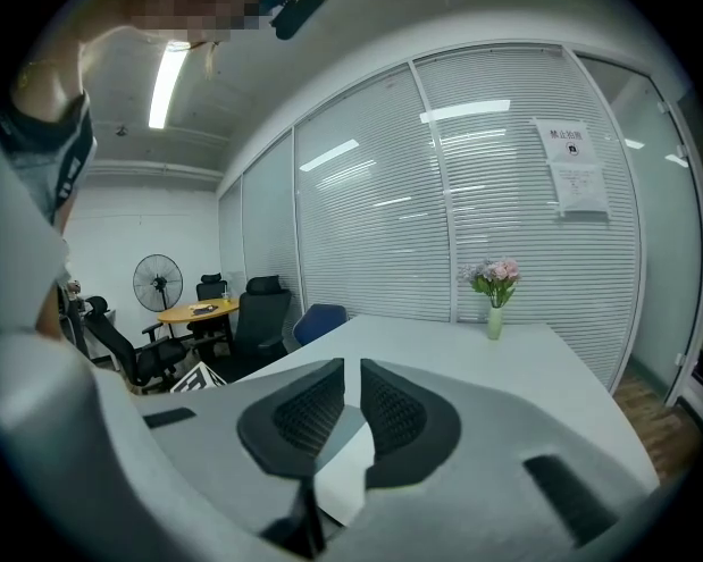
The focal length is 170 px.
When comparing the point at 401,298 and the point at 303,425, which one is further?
the point at 401,298

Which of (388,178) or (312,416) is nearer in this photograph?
(312,416)

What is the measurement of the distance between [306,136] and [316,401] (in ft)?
5.585

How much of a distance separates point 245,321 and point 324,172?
133.5cm

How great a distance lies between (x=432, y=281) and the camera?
82.3cm

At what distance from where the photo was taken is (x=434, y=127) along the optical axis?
0.664 metres

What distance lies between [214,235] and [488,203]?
358.7 cm

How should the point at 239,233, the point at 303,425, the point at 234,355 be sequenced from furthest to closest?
the point at 239,233 > the point at 234,355 > the point at 303,425

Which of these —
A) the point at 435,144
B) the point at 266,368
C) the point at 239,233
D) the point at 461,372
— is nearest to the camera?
the point at 461,372

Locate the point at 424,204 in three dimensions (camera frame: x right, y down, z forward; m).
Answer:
(0.368, -0.384, 0.785)

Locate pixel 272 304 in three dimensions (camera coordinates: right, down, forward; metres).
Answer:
(-0.662, 0.201, 1.349)

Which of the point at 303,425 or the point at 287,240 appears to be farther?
the point at 287,240

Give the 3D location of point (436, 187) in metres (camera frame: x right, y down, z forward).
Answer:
(0.422, -0.460, 0.734)

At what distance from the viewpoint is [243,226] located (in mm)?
1873

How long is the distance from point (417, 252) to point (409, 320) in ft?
1.198

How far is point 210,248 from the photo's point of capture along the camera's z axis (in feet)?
8.023

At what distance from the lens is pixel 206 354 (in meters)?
1.275

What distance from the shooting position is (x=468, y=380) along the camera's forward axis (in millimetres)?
365

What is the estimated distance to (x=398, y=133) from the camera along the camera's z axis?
2.549 ft

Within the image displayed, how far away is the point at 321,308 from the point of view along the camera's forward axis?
1.126 metres

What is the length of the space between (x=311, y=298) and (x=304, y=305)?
10.8cm

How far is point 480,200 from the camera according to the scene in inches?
24.94

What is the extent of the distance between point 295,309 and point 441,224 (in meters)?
1.268
